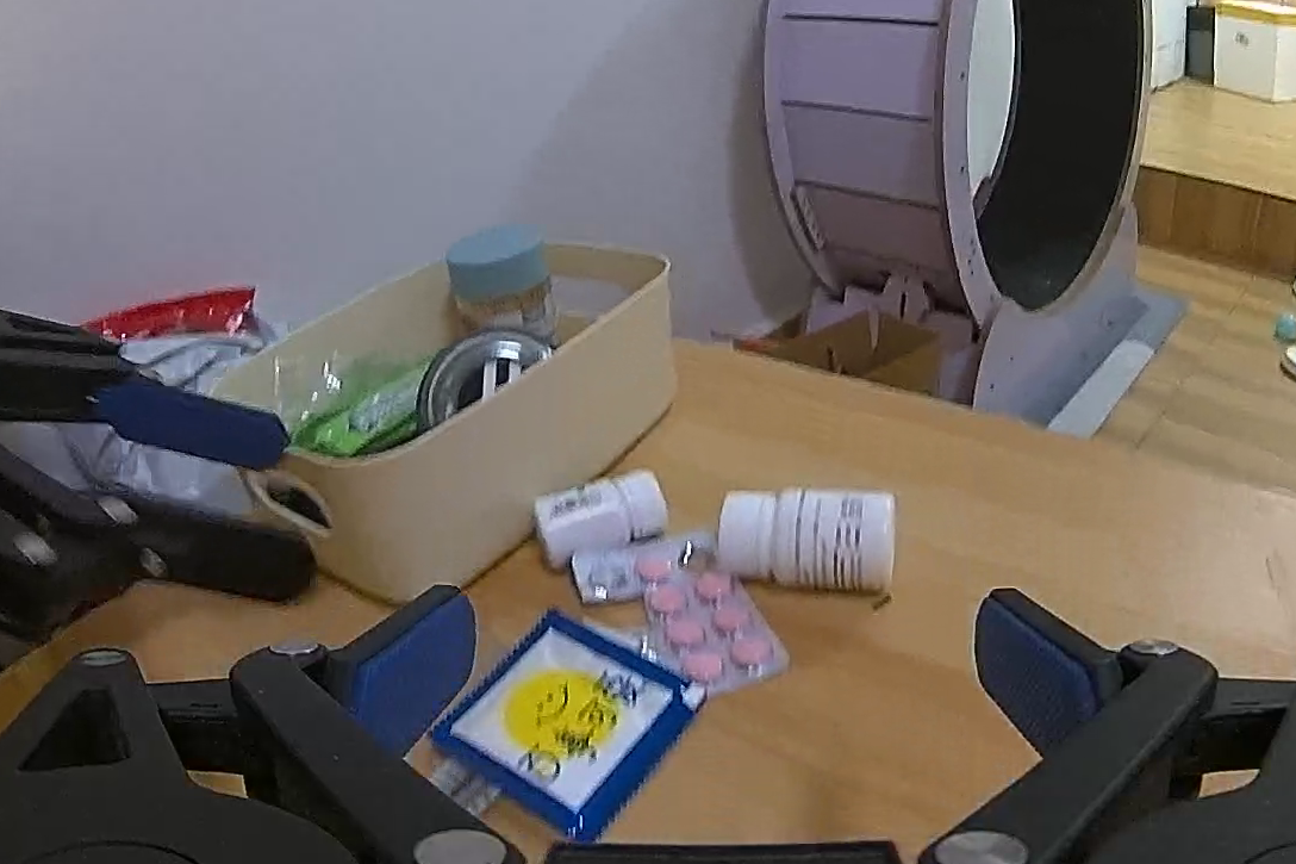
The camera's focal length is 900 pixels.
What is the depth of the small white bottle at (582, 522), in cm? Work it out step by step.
Actual span ≈ 5.0 cm
Opposite edges: (537, 537), (664, 496)
Span in pixels = √((664 - 537)² + (537 - 496)²) = 133 px
Distance from the camera = focal length · actual span / span in pixels = 900 · 5.0 / 133 = 33.8 cm
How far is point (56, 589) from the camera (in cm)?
13.9
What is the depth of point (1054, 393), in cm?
135.8
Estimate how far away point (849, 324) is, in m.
1.107
